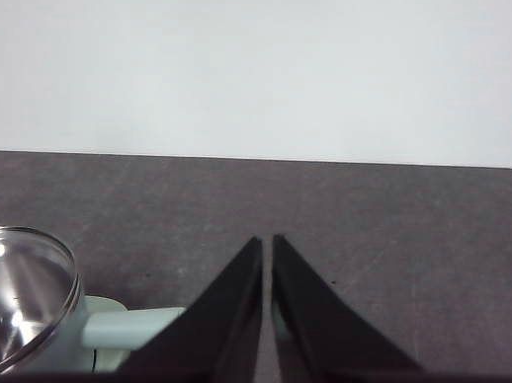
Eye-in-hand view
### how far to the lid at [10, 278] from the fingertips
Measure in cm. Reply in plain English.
Around 34.2 cm, I'd say.

